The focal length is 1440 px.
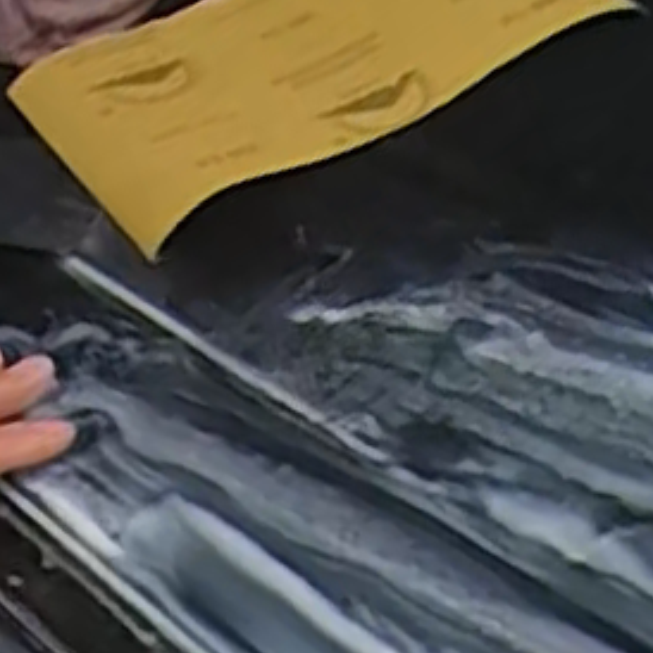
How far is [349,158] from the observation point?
55.4cm

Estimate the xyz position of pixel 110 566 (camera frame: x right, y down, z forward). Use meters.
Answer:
(-0.066, 0.073, 0.436)

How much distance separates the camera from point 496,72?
1.869 feet

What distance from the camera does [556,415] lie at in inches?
17.57

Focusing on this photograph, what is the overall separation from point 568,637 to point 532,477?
61 mm

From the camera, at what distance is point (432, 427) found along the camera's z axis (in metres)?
0.451

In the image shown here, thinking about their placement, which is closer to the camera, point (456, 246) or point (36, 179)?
point (456, 246)

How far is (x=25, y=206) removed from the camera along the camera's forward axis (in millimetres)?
551

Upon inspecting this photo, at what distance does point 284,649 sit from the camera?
40.1 centimetres

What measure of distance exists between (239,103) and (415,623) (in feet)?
0.848

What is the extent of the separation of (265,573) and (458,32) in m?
0.263

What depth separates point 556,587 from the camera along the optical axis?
403 millimetres

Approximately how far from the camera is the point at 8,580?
1.479 feet

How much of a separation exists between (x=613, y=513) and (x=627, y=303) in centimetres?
8.1

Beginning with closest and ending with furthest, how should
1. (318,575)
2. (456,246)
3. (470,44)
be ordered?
(318,575)
(456,246)
(470,44)

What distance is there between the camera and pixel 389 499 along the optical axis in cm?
43.0

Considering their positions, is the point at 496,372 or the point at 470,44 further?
the point at 470,44

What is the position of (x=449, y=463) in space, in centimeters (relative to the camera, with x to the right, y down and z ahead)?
(3.7, 4.2, 43.9)

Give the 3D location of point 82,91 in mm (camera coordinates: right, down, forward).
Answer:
(-100, -96, 591)

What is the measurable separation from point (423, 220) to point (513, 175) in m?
0.039

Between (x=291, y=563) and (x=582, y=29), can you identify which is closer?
(x=291, y=563)

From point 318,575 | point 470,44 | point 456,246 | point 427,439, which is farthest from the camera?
point 470,44

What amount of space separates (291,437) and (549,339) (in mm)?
88
